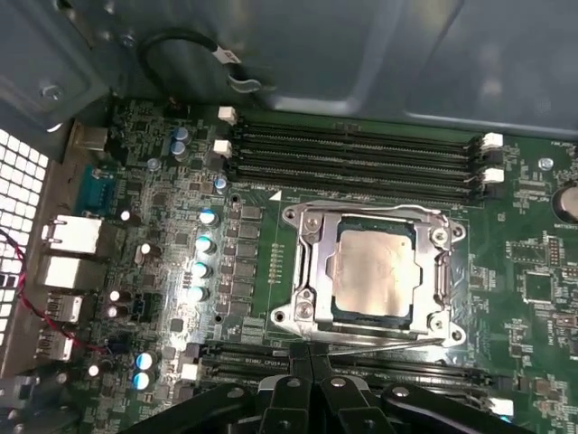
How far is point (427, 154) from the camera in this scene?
20.8 centimetres

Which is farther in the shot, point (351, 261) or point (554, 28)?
point (351, 261)

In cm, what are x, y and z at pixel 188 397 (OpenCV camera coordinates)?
(-4.6, 8.2, 16.5)

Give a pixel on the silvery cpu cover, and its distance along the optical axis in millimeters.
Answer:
[311,262], 191 millimeters

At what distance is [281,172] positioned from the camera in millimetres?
206

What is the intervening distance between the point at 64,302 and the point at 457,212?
213mm

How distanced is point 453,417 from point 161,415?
3.03 inches

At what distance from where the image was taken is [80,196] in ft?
0.626

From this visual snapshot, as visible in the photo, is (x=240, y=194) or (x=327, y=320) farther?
(x=240, y=194)

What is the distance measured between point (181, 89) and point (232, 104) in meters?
0.030

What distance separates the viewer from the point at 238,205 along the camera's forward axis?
0.202 m

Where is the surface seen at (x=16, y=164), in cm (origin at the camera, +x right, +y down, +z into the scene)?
(-11.4, -2.4, 15.0)

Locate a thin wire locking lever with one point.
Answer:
[392, 346]

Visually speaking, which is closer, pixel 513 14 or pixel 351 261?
pixel 513 14

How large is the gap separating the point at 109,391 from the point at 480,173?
22.6 cm

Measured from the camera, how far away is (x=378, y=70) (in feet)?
0.567

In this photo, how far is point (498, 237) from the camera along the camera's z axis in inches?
7.85

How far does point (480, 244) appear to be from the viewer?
0.652 ft

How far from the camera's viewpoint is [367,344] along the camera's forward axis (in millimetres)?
186
